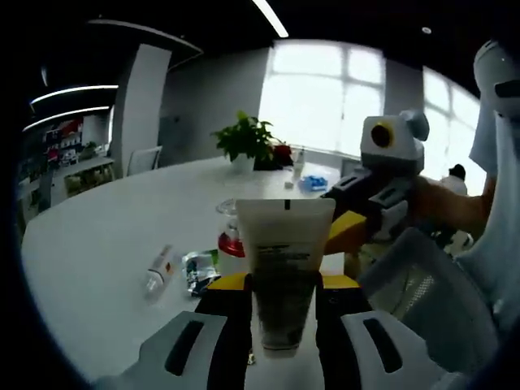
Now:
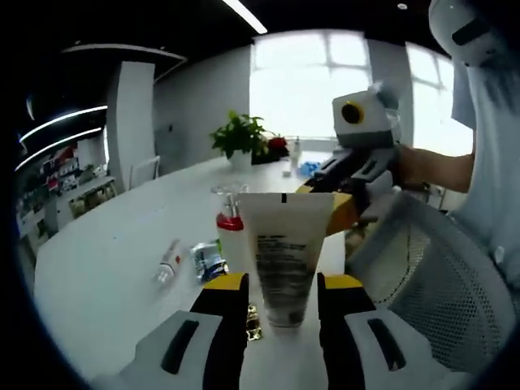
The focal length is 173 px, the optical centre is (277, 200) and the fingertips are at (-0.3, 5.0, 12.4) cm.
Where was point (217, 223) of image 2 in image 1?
[218, 244]
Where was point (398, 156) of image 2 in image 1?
[416, 188]
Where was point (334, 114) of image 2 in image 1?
[363, 133]
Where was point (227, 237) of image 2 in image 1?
[225, 257]
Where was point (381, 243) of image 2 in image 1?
[384, 276]
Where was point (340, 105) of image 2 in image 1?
[371, 125]
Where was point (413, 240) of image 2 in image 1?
[416, 277]
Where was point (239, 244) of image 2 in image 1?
[238, 266]
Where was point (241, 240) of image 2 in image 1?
[242, 263]
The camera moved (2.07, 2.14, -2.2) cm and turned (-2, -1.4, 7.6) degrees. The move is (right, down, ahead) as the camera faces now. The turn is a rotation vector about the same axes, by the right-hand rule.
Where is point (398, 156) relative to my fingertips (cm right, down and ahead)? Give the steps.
Same point in image 1: (416, 188)
Lens distortion: too large to triangulate
Estimated depth ≈ 14.4 cm
Right of the camera ≈ 12.7 cm
Down from the camera ≈ -4.6 cm
From the fingertips = (right, down, depth) - fingertips = (12.7, -4.6, 14.4) - (-0.3, 5.0, 12.4) = (13.0, -9.6, 2.0) cm
Between the fingers? no
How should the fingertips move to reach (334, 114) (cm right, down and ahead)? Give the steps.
Same point in image 1: (363, 133)
Lens distortion: too large to triangulate
Estimated depth ≈ 17.8 cm
Right of the camera ≈ 6.7 cm
Down from the camera ≈ -10.2 cm
From the fingertips = (right, down, depth) - fingertips = (6.7, -10.2, 17.8) - (-0.3, 5.0, 12.4) = (7.0, -15.2, 5.4) cm
Between the fingers? no
